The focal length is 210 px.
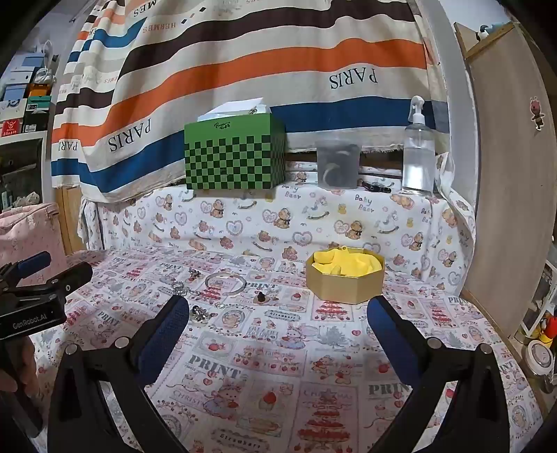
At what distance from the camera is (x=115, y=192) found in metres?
0.42

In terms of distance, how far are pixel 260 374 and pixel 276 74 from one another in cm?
52.1

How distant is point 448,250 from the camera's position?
333mm

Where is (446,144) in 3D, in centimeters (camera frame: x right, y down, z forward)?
(33.6, -18.1, 30.2)

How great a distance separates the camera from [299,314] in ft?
0.84

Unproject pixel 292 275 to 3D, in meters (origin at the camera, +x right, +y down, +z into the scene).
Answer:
(0.025, 0.069, 0.363)

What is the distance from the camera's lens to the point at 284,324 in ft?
0.79

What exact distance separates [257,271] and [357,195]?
0.22 metres

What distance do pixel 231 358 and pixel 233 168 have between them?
11.77 inches

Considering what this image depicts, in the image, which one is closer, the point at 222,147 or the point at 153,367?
the point at 153,367

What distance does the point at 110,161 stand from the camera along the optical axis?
0.38 meters

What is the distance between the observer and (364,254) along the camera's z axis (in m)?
0.35

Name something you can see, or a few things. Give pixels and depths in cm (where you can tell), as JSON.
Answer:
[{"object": "small brooch", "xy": [193, 273], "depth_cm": 34.9}, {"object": "wooden panel", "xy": [505, 174]}, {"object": "sparkly chain", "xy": [182, 288]}, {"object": "silver bangle", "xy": [225, 281]}, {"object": "octagonal tan box", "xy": [345, 281], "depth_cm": 26.6}]

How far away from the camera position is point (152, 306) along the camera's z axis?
0.25m

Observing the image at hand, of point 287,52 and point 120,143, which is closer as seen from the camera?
point 287,52

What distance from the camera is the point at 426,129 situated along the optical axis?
310 millimetres

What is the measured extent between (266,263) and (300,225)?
0.311ft

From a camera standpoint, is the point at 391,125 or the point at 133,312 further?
the point at 391,125
